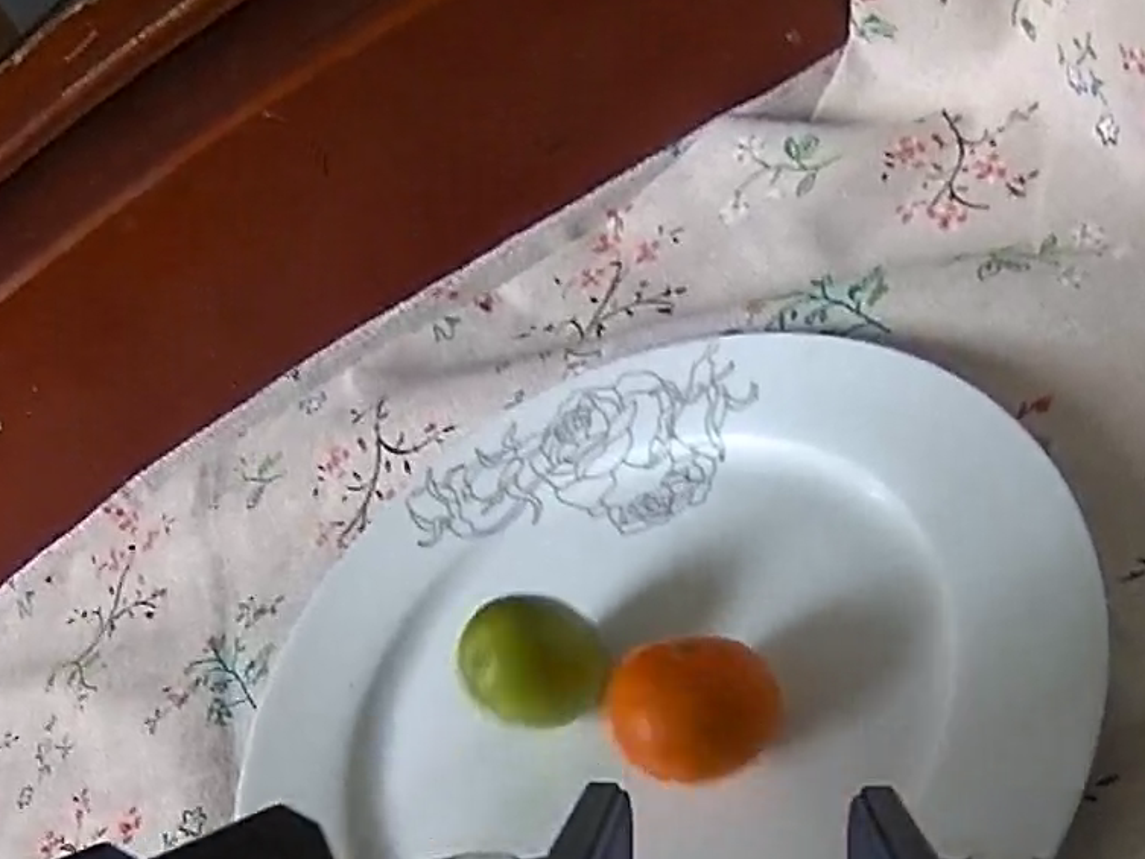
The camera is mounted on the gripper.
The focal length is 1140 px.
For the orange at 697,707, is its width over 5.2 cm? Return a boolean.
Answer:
False
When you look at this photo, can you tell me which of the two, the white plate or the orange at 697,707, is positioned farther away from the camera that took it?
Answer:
The white plate
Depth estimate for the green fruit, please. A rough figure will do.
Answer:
Roughly 24 cm
